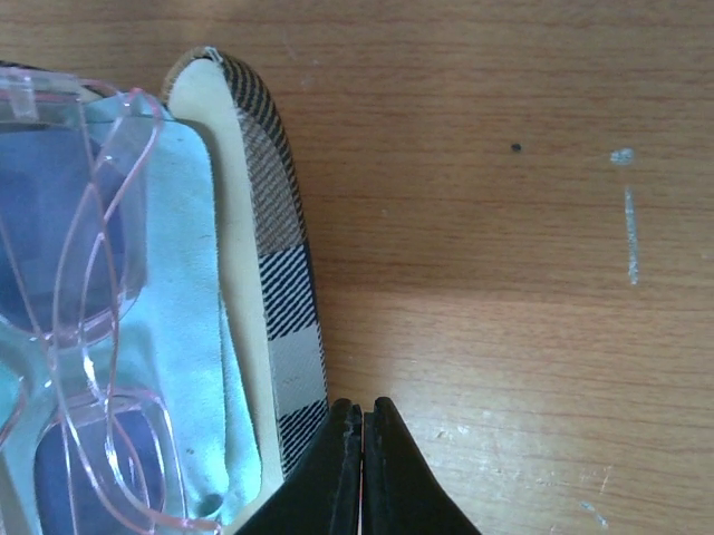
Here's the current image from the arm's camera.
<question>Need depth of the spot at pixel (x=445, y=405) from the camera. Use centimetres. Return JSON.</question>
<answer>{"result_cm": 12.7}</answer>
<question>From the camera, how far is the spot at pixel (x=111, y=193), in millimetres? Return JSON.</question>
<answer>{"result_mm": 102}</answer>
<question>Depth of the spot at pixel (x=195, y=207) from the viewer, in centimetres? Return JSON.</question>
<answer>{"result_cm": 10.9}</answer>
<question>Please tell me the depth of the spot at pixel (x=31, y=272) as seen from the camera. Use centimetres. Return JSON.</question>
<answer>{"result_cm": 9.7}</answer>
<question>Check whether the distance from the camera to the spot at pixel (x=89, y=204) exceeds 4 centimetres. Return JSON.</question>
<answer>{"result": true}</answer>
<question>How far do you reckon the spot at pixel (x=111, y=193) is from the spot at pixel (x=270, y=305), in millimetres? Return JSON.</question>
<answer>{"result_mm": 46}</answer>
